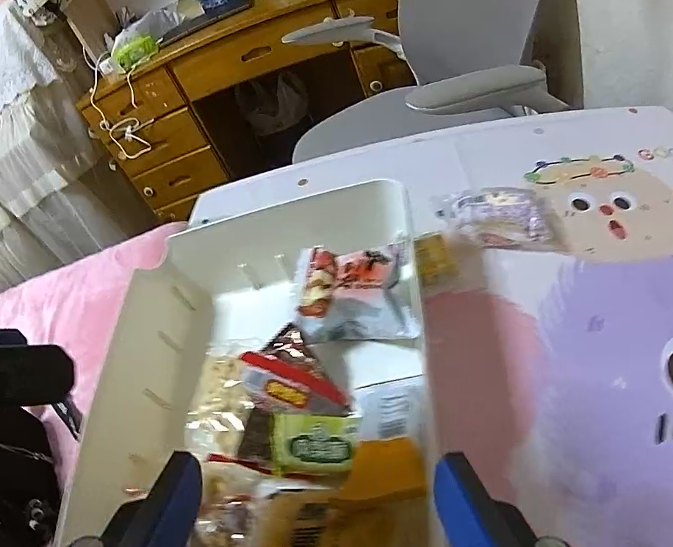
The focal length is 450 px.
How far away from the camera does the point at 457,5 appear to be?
0.76 meters

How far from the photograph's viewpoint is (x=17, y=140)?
1.15m

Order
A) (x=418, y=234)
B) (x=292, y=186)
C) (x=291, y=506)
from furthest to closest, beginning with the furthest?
(x=292, y=186) → (x=418, y=234) → (x=291, y=506)

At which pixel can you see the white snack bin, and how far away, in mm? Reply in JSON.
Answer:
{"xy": [139, 342], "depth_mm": 362}

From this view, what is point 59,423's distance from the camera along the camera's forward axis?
590 mm

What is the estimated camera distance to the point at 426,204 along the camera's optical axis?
0.45 metres

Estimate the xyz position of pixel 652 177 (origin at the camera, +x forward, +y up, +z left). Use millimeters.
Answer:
(384, 115, -331)

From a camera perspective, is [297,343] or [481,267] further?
[481,267]

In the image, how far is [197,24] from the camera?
125.7cm

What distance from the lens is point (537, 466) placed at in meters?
0.25

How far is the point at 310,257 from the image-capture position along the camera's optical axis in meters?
0.36

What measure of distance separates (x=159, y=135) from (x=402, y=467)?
53.13 inches

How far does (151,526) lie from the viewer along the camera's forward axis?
0.238 ft

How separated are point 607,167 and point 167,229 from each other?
0.72m

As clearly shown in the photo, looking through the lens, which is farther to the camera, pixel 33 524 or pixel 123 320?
pixel 33 524

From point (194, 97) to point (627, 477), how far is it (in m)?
1.35

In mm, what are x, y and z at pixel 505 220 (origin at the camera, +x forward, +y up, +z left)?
(355, 47, -139)

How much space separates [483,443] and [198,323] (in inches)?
11.41
